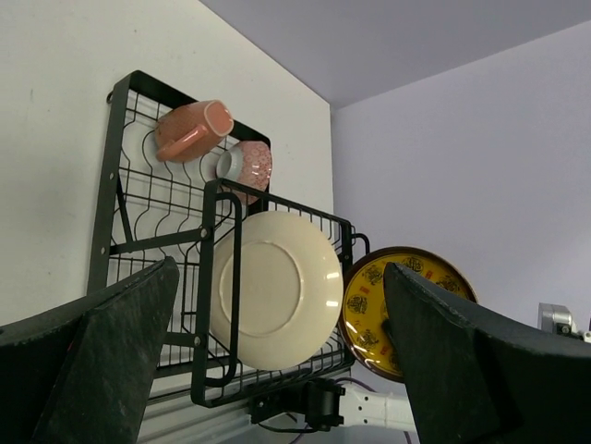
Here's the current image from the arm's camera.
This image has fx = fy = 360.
Which half of a non-mirrored copy of this photo contains the part of the rack at [159, 210], left or right?
Left.

Want the mug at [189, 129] closer to the image centre? Push it from which side, left or right?
Left.

